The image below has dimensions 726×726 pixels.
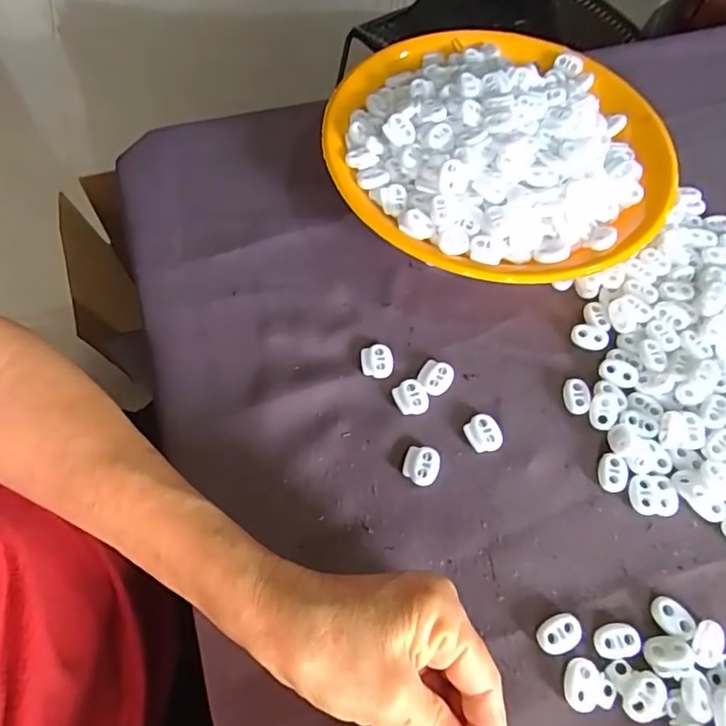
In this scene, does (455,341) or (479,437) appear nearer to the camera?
(479,437)

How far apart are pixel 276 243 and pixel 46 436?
196 mm

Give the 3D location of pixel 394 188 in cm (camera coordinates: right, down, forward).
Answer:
(2.0, -11.4, 36.0)

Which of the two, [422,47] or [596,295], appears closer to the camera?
[596,295]

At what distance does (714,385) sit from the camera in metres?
0.332

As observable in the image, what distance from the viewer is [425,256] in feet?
1.118

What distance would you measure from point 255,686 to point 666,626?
0.204m

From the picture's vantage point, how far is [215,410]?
0.320 metres

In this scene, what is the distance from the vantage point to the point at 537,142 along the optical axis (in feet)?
1.203

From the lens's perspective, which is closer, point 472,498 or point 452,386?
point 472,498

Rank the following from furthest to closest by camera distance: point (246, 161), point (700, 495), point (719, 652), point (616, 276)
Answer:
1. point (246, 161)
2. point (616, 276)
3. point (700, 495)
4. point (719, 652)

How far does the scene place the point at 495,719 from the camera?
0.739ft

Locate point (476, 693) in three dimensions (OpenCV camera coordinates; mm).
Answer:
(46, 135, 225)

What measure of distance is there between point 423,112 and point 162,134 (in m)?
0.205

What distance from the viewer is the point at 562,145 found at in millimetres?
367

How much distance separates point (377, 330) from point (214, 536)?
0.554 ft

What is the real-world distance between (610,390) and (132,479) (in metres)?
0.270

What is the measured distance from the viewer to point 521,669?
0.881 ft

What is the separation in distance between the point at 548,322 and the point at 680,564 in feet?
0.519

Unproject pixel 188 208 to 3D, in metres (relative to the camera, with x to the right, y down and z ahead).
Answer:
(-0.127, -0.112, 0.400)

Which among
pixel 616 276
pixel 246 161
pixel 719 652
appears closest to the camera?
pixel 719 652

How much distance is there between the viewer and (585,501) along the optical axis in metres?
0.310

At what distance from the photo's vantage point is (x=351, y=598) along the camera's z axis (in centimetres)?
22.2
